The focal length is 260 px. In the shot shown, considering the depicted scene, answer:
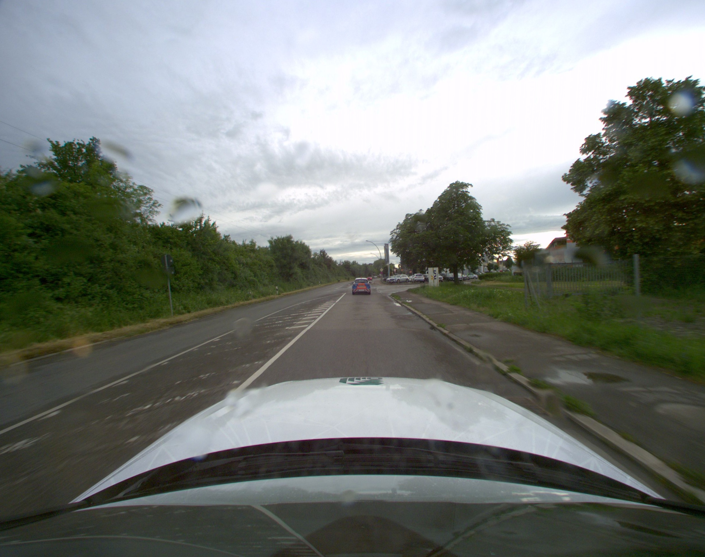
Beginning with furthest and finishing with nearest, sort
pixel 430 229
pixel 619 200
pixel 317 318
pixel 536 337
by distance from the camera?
pixel 430 229, pixel 619 200, pixel 317 318, pixel 536 337

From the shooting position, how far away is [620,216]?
1454 centimetres

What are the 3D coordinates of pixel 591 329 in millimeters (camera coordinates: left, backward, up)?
(-4804, -5413, -1061)

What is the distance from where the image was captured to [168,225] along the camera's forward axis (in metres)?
23.3

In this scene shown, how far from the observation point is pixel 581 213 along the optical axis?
58.8 feet

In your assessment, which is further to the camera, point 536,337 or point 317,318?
point 317,318

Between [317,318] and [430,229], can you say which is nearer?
[317,318]

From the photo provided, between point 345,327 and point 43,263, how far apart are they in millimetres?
12058

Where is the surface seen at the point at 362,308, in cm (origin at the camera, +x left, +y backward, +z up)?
(-25, -1301, -152)

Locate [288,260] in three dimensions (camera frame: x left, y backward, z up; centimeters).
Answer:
(1080, -4145, 263)

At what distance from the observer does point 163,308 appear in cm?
1371

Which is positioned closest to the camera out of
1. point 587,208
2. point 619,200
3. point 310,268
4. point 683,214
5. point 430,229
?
point 683,214

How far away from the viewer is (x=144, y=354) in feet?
19.9

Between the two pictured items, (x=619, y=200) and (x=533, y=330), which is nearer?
(x=533, y=330)

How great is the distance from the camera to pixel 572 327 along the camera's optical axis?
5.80 metres

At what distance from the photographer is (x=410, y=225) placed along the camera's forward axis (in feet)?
92.2

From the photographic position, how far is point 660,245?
13418mm

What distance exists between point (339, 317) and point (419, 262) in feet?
70.5

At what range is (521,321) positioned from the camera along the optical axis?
288 inches

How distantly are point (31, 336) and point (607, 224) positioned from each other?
82.1ft

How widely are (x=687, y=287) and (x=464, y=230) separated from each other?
14494 mm

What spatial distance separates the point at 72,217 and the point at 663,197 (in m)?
31.4

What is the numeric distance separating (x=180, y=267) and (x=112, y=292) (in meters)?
6.29
